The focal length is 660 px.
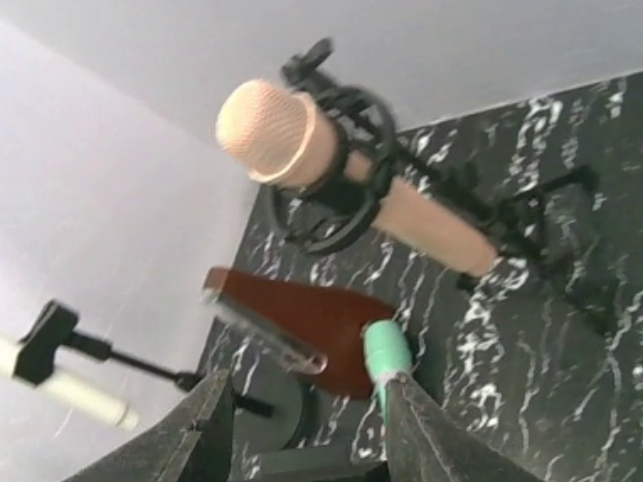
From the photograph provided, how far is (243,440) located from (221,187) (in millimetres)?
445

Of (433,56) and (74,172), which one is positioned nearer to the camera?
(433,56)

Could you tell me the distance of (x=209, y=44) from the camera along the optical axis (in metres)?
0.82

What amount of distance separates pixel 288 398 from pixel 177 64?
45.7 cm

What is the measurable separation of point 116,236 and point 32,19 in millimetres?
309

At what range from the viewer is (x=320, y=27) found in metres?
0.72

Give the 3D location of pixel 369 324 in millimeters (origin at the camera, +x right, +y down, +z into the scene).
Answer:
(51, 89, 698)

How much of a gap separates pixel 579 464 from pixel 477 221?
0.21 m

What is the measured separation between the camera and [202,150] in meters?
1.08

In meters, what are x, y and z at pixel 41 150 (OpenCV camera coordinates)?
(-0.387, -0.124, 0.920)

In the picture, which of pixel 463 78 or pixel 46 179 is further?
pixel 46 179

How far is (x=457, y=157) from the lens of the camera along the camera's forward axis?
2.487 feet

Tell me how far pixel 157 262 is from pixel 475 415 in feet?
1.96

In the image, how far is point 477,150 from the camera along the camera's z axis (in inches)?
28.98

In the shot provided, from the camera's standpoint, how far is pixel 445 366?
2.089 feet

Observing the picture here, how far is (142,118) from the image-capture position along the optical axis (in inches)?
40.01

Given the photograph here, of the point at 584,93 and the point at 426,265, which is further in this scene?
the point at 426,265

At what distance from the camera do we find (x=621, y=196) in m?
0.57

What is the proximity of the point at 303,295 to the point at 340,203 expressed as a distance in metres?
0.31

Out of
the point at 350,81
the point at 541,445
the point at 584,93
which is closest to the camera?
the point at 541,445

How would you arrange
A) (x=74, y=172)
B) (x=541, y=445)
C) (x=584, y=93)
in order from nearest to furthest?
(x=541, y=445) < (x=584, y=93) < (x=74, y=172)

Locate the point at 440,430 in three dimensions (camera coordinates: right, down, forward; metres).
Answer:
(0.019, 0.030, 0.103)

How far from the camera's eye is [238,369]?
0.90m
